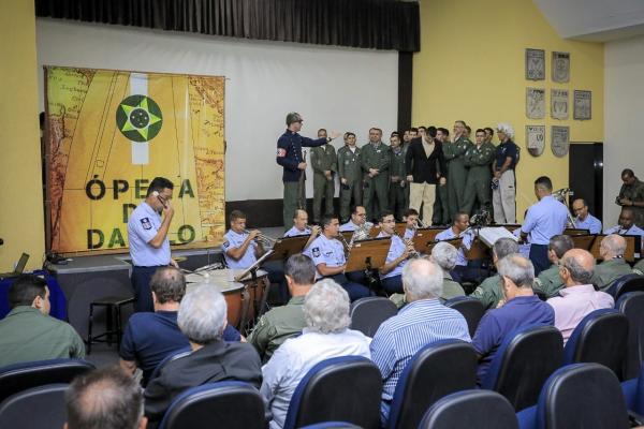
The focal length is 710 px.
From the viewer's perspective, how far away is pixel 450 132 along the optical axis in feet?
41.6

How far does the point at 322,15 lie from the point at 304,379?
31.4ft

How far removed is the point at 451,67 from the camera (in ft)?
41.7

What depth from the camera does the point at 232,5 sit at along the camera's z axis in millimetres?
10461

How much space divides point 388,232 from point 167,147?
3016 mm

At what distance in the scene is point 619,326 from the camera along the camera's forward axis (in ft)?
11.5

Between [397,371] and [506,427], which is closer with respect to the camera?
[506,427]

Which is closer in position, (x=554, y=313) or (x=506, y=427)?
(x=506, y=427)

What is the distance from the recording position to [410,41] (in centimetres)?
1260

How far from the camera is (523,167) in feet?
41.8

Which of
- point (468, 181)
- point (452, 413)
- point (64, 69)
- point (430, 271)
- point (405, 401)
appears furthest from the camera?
point (468, 181)

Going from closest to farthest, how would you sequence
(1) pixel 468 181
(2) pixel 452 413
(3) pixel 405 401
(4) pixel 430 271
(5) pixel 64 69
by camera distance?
(2) pixel 452 413
(3) pixel 405 401
(4) pixel 430 271
(5) pixel 64 69
(1) pixel 468 181

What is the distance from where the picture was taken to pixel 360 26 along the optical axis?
1188cm

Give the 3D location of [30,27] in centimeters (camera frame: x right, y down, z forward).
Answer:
(-289, -186, 701)

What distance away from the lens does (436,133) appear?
38.7ft

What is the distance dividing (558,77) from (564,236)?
27.7 feet

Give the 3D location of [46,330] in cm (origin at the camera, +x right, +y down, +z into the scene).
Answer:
(-126, 53, 322)

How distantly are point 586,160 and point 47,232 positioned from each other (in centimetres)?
981

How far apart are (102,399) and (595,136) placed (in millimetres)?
13099

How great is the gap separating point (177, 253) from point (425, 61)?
674cm

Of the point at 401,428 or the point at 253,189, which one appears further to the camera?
the point at 253,189

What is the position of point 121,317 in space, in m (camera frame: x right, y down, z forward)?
(-1.97, 1.02, 6.95)

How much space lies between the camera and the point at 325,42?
11.5m
